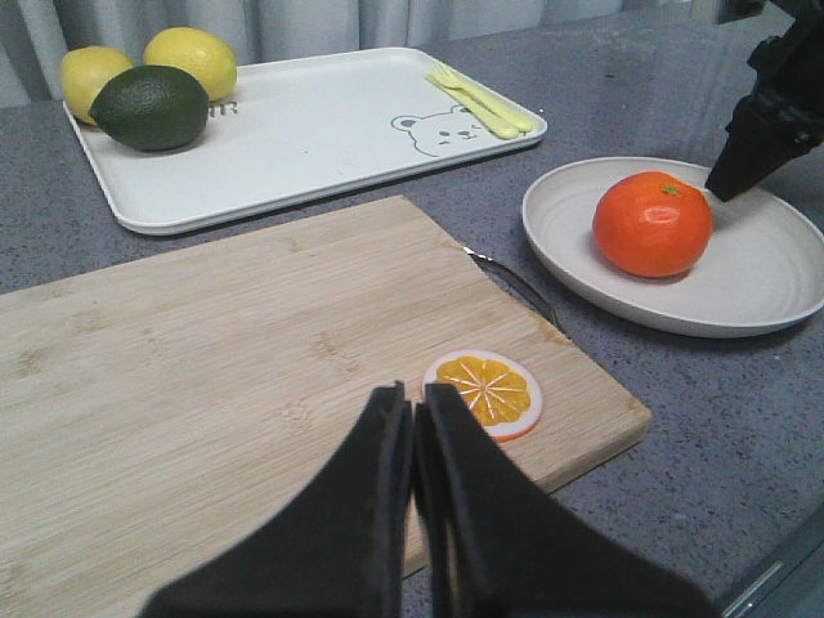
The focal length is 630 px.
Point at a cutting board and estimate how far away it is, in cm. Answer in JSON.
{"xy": [182, 386], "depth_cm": 30.5}
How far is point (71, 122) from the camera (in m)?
0.559
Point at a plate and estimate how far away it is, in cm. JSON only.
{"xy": [756, 282], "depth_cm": 42.7}
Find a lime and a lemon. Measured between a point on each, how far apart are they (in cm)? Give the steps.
Lime: pixel (149, 108), depth ~ 48.0 cm
Lemon: pixel (193, 50), depth ~ 56.0 cm
Difference across the image ~ 7.3 cm
Depth difference = 56.0 - 48.0 = 8.0 cm
Distance = sqrt(difference across the image**2 + depth difference**2) = sqrt(7.3**2 + 8.0**2) = 10.8 cm
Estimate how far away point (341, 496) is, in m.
0.080
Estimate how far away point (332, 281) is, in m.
0.377
